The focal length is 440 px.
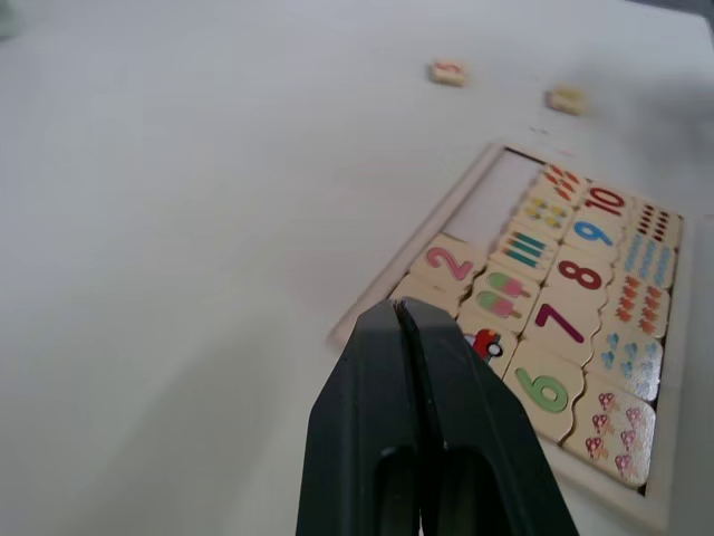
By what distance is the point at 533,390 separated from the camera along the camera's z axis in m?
0.164

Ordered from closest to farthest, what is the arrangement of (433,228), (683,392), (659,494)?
(659,494), (683,392), (433,228)

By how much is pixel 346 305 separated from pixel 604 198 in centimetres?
17.5

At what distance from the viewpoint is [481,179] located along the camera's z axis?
10.44 inches

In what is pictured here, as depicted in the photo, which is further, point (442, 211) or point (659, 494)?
point (442, 211)

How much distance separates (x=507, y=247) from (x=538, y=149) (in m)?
0.118

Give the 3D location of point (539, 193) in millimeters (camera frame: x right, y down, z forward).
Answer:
(105, -42, 253)

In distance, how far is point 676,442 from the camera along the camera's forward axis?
16.0 centimetres

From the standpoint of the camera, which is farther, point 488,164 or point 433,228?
point 488,164

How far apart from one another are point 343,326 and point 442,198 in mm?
107

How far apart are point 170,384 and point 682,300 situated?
232 mm

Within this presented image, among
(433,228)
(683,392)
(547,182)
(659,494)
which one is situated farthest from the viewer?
(547,182)

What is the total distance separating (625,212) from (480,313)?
13.0 centimetres

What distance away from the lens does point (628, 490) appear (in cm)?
14.5

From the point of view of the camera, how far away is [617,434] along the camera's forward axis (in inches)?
6.13

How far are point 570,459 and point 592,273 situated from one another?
98 mm

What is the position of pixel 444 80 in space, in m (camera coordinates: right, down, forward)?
(0.070, -0.151, 0.355)

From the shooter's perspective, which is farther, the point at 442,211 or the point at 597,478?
the point at 442,211

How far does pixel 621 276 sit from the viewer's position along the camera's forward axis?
21.3 cm

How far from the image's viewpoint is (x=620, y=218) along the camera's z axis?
0.246 m

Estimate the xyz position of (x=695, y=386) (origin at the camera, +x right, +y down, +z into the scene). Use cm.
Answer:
(14.0, 4.9, 17.9)

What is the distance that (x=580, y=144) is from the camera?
31.1cm

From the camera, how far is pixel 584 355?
6.99 inches
